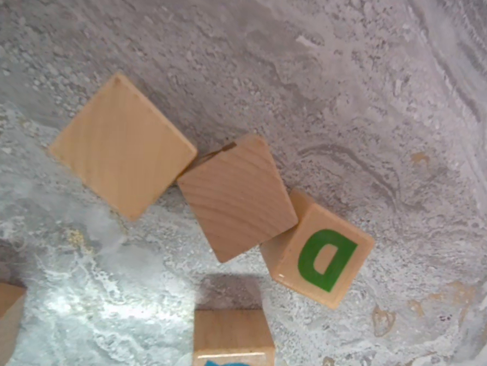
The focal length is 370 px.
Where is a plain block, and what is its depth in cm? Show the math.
Position in the image: (233, 189)
Opposite edges: (216, 152), (263, 242)
Apparent size = sqrt((263 - 216)^2 + (242 - 152)^2) = 102 px
Actual size: about 3.1 cm
Depth = focal length * actual size / apparent size = 370 * 3.1 / 102 = 11.2 cm
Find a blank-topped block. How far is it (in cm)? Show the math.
Position in the image: (121, 146)
Opposite edges: (88, 187), (159, 112)
Apparent size = sqrt((159 - 88)^2 + (187 - 112)^2) = 103 px
Actual size: about 2.9 cm
Depth = focal length * actual size / apparent size = 370 * 2.9 / 103 = 10.4 cm
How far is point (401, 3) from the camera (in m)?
0.14
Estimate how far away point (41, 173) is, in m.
0.13
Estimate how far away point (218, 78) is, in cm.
13.4
